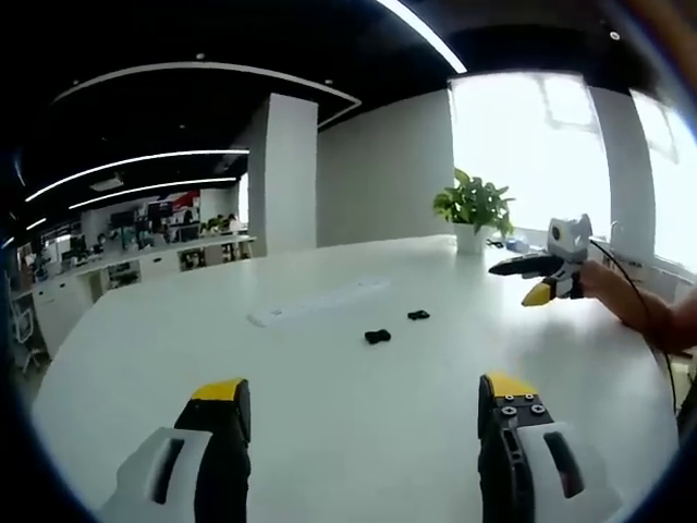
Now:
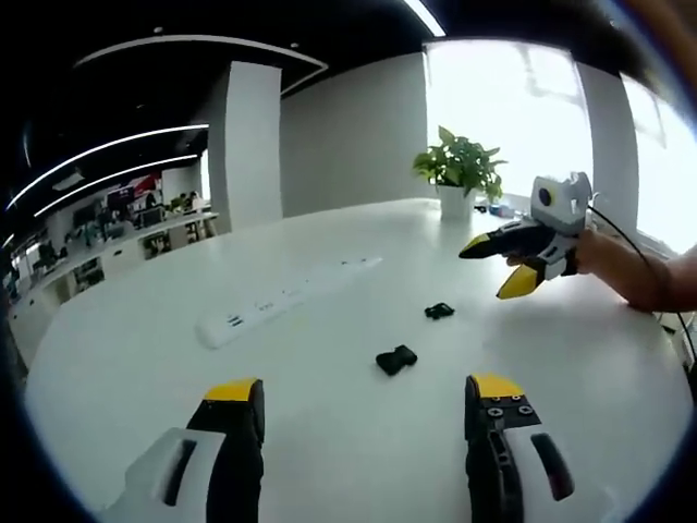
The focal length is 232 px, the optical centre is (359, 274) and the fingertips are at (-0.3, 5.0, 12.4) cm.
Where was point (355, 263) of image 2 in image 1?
[370, 284]
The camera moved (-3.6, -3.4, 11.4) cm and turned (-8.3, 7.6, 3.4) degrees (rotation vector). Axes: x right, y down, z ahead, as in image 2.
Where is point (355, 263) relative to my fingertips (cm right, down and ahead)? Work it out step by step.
In image 1: (370, 284)
Lens distortion: small
Corrected for the turn = (370, 284) rotated by (8.3, -7.6, -3.4) degrees = (339, 251)
Shift in x = 339 - 355 = -16 px
Pixels from centre = 339 - 359 = -20 px
Depth = (focal length × move right - pixels from centre × move ahead) / shift = (232 × (-3.6) - (-20) × 11.4) / (-16) = (-835.2 - (-228)) / (-16) = -607.2 / (-16) = 38.0 cm
Right of the camera = (x - centre x) × depth / focal length = (355 - 359) × 38.0 / 232 = -0.7 cm
Down from the camera = (y - centre y) × depth / focal length = (263 - 274) × 38.0 / 232 = -1.8 cm
From the fingertips = (right, down, depth) - fingertips = (-0.7, -1.8, 38.0) - (-0.3, 5.0, 12.4) = (-0.4, -6.8, 25.6) cm
Between the fingers? no
